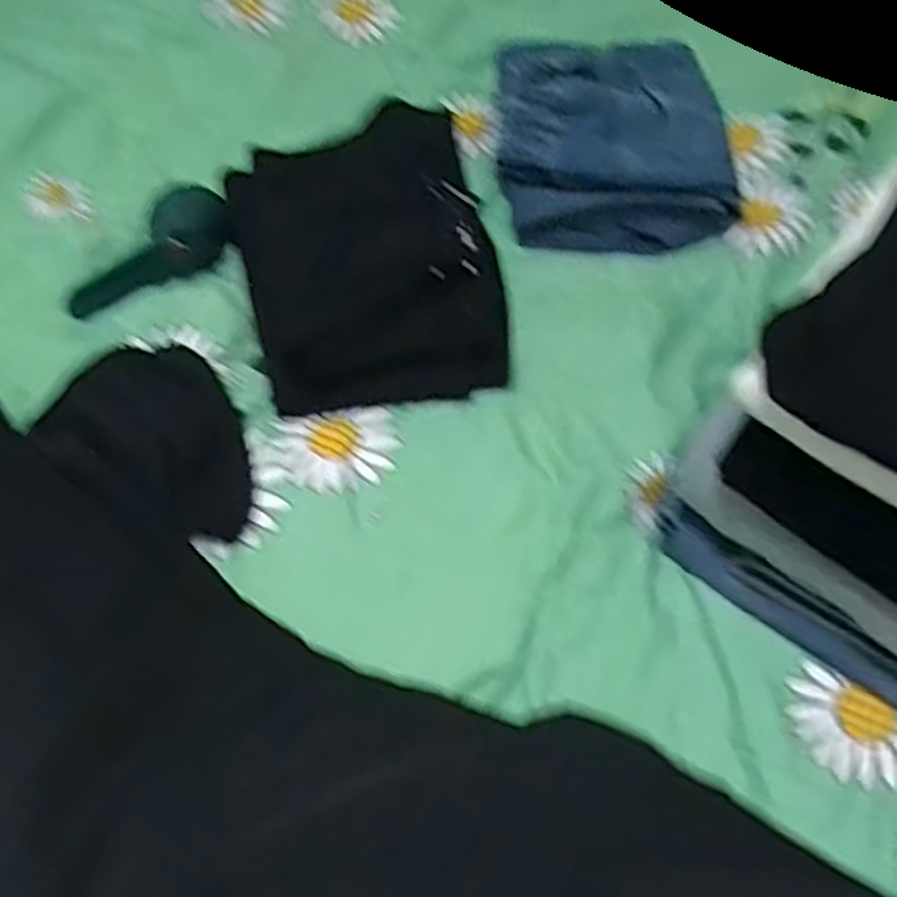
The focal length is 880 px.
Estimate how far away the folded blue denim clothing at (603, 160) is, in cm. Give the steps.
Edges: (495, 151), (731, 151)
Real span across the line of sight ≈ 22.4 cm
Span in the image = 731 - 495 = 236 px
Depth = focal length · real span / span in the image = 880 · 22.4 / 236 = 83.5 cm
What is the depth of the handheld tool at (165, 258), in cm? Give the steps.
Edges: (205, 187), (86, 319)
Real span across the line of sight ≈ 15.5 cm
Span in the image = √((205 - 86)² + (319 - 187)²) = 178 px
Depth = focal length · real span / span in the image = 880 · 15.5 / 178 = 76.6 cm
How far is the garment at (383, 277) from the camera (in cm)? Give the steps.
Edges: (388, 100), (461, 400)
Real span across the line of sight ≈ 25.3 cm
Span in the image = √((461 - 388)² + (400 - 100)²) = 309 px
Depth = focal length · real span / span in the image = 880 · 25.3 / 309 = 72.1 cm
